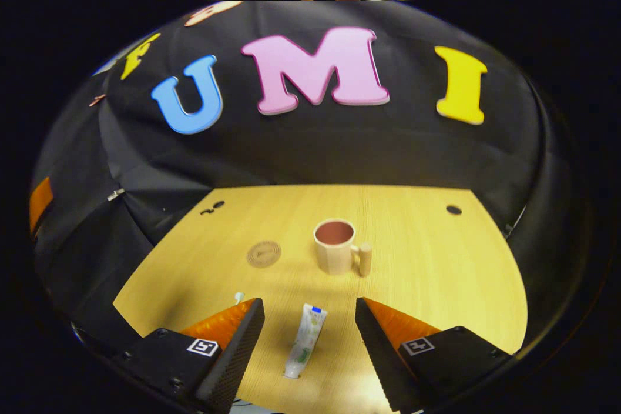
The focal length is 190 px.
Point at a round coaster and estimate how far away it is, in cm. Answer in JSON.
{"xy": [264, 253], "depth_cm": 46.7}
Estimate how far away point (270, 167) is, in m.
0.678
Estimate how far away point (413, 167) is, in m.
0.571
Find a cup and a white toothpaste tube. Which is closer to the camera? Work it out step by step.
Cup: at (334, 233), depth ≈ 38.8 cm
White toothpaste tube: at (314, 315), depth ≈ 30.4 cm
Depths: 30.4 < 38.8
Answer: white toothpaste tube
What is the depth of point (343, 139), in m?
0.538
